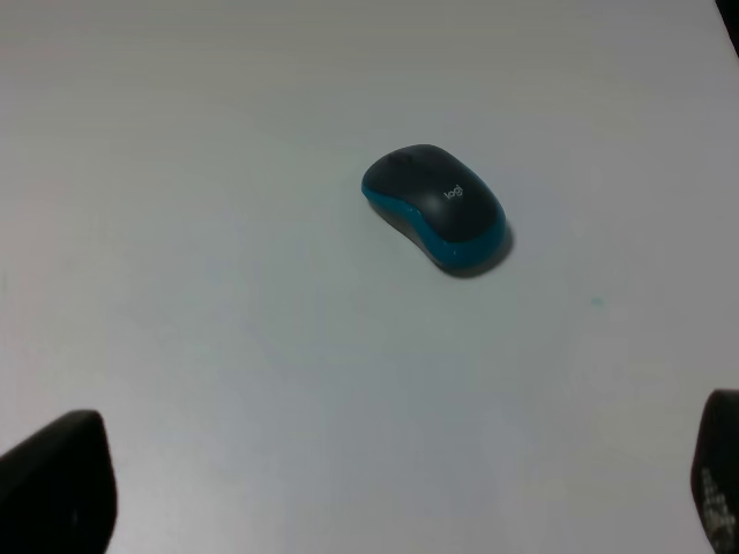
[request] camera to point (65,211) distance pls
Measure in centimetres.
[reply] About 43.1 centimetres
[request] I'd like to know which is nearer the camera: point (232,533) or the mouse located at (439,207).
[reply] Point (232,533)
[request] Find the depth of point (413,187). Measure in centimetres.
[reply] About 39.8 centimetres
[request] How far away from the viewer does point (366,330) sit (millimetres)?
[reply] About 387 millimetres
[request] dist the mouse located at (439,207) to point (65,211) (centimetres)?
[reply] About 22.9 centimetres
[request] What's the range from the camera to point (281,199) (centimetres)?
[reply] About 43.6 centimetres
